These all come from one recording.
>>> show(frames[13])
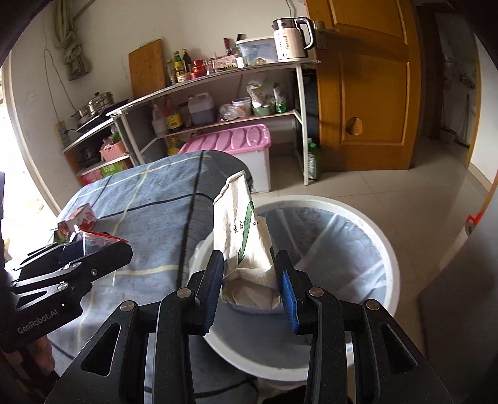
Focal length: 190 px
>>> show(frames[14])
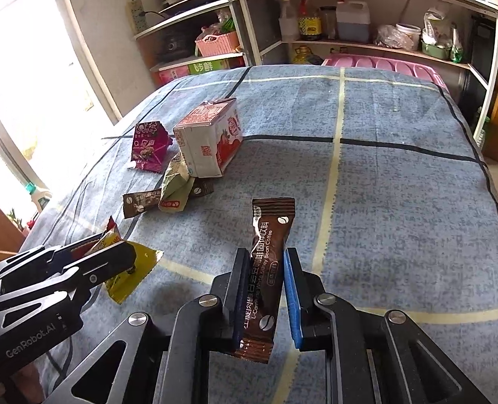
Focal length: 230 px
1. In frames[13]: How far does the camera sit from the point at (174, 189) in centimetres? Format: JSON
{"answer_cm": 36.1}
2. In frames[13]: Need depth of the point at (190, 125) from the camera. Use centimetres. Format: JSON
{"answer_cm": 121.2}
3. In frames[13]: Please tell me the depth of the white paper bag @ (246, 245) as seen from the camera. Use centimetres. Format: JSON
{"answer_cm": 11.0}
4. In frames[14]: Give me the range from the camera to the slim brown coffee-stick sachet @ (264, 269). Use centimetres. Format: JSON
{"answer_cm": 11.6}
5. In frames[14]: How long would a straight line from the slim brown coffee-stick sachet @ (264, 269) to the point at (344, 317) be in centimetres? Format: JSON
{"answer_cm": 5.5}
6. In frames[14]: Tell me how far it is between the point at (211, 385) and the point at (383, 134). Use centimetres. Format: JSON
{"answer_cm": 25.4}
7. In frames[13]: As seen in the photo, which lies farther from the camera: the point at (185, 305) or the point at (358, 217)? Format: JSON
{"answer": "point at (358, 217)"}
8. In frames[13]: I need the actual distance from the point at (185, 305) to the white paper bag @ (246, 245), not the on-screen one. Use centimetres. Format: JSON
{"answer_cm": 5.1}
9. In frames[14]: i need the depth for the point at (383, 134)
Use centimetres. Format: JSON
{"answer_cm": 19.7}
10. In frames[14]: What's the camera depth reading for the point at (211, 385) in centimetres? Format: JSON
{"answer_cm": 10.5}
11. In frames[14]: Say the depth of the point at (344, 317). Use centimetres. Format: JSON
{"answer_cm": 6.6}
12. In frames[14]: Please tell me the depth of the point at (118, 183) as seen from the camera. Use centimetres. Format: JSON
{"answer_cm": 25.3}
